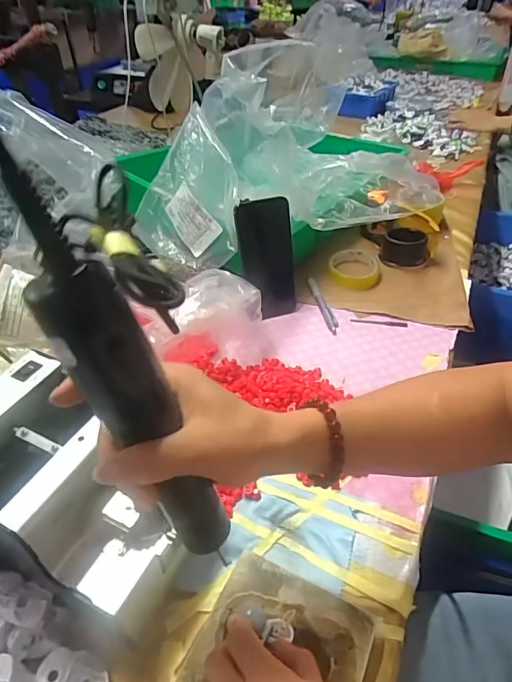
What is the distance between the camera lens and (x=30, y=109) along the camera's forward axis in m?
0.783

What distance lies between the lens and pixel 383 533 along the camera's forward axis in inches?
15.91

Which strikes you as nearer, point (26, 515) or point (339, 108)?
point (26, 515)

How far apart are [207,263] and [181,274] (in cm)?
4.4

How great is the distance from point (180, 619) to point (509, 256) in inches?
51.14

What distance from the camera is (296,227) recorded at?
27.11 inches

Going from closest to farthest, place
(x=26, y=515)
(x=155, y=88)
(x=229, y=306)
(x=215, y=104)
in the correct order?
(x=26, y=515) < (x=229, y=306) < (x=215, y=104) < (x=155, y=88)

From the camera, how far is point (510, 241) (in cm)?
130.6

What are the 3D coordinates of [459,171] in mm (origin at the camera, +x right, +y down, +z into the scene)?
(466, -389, 1021)

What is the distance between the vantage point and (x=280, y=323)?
64.5 cm

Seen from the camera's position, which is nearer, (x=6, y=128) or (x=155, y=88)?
(x=6, y=128)

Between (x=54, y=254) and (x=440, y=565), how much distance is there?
0.656 metres

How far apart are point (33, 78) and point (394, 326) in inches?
57.29

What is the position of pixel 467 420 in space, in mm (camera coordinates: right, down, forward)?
(141, 53, 296)

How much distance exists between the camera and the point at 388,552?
39.3 centimetres

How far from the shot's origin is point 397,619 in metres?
0.353

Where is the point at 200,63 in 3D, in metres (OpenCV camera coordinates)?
(-0.192, -0.967, 1.547)

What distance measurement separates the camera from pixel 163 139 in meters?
1.327

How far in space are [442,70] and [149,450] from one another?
256.5 centimetres

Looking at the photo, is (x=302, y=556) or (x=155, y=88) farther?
(x=155, y=88)

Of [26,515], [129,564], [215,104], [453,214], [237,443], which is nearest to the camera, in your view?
[237,443]

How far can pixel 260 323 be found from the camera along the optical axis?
63.4cm

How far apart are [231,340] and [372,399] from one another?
0.316 m
